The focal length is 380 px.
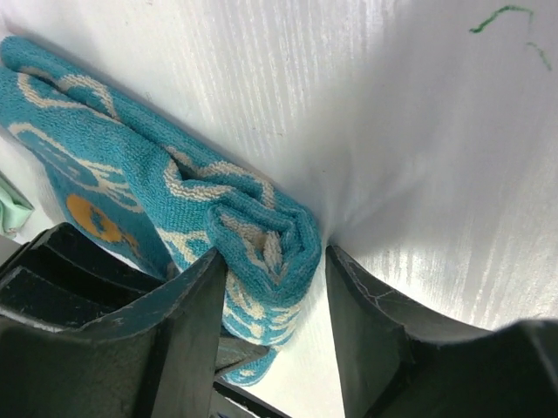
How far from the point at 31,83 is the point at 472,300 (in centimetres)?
20.1

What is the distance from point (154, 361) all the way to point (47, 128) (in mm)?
149

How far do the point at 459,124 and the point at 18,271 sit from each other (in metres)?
0.182

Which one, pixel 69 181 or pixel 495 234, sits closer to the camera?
pixel 495 234

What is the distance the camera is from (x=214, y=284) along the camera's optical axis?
0.118 m

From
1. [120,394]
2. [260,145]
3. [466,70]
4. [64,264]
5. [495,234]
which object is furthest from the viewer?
[64,264]

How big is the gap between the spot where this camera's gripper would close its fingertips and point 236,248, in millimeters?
17

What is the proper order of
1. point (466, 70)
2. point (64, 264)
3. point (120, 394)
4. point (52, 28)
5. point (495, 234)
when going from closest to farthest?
point (120, 394)
point (466, 70)
point (495, 234)
point (52, 28)
point (64, 264)

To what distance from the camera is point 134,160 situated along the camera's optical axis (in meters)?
0.153

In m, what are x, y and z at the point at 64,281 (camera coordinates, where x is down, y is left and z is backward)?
(0.035, 0.104, -0.181)

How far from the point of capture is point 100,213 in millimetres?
206

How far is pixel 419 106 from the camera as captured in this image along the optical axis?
0.316 feet

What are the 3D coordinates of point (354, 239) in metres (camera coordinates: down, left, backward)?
(0.011, -0.028, -0.139)

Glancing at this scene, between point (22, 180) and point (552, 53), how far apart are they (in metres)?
0.362

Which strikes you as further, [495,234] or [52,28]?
[52,28]

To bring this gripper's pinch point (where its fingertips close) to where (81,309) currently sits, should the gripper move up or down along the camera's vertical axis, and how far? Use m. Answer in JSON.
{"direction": "down", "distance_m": 0.029}

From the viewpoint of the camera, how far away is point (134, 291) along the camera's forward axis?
0.190 meters

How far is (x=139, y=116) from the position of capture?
0.156 metres

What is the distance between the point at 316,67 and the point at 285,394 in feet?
0.837

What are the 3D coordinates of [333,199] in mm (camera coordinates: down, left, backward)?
(-3, -19, -133)

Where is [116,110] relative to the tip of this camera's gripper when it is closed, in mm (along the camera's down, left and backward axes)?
(-59, 67, -10)

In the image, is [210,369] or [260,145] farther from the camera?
[260,145]

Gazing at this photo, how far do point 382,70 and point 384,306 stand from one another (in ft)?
0.193

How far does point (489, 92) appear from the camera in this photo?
0.086m

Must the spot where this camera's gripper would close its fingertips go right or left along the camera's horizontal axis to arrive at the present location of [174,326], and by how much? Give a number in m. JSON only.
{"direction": "left", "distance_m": 0.019}

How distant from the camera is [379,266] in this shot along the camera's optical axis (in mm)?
141

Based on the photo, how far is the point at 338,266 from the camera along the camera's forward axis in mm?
119
